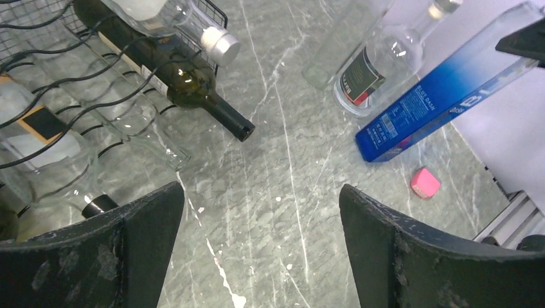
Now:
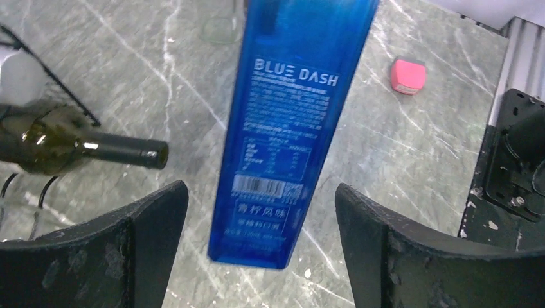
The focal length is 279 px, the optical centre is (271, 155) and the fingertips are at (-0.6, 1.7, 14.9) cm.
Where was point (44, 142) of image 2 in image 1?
[188, 83]
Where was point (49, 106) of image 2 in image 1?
[202, 64]
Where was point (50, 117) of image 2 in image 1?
[199, 71]
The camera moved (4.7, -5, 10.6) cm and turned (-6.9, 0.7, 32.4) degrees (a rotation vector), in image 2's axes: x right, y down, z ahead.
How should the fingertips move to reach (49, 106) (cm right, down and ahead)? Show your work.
In image 1: (202, 64)
Lens distortion: small
Without the rotation = (202, 64) rotated by (6.9, -0.7, -32.4) degrees = (147, 82)
Parallax in x = 147 - 49 = 98 px
Pixels from centre = 147 - 271 = -124 px
Depth = (focal length * move right - pixels from centre * move ahead) / parallax = (279 * 4.7 - (-124) * 10.6) / 98 = (1311.3 - (-1314.4)) / 98 = 2625.7 / 98 = 26.8 cm
Right of the camera: about -21.8 cm
Down from the camera: about -4.8 cm
From the fingertips = (right, down, depth) - fingertips = (-21.8, -4.8, 26.8) - (-0.6, 1.7, 14.9) = (-21.2, -6.5, 11.9) cm
If I closed now, would that point be between the fingertips? no
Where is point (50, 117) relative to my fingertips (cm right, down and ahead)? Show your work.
In image 1: (199, 71)
Lens distortion: small
Without the rotation = (199, 71) rotated by (6.9, -0.7, -32.4) degrees = (148, 90)
Parallax in x = 148 - 50 = 98 px
Pixels from centre = 148 - 271 = -123 px
Depth = (focal length * move right - pixels from centre * move ahead) / parallax = (279 * 4.7 - (-123) * 10.6) / 98 = (1311.3 - (-1303.8)) / 98 = 2615.1 / 98 = 26.7 cm
Right of the camera: about -21.6 cm
Down from the camera: about -3.7 cm
From the fingertips = (right, down, depth) - fingertips = (-21.6, -3.7, 26.7) - (-0.6, 1.7, 14.9) = (-21.0, -5.4, 11.8) cm
If I closed now, would that point be between the fingertips? no
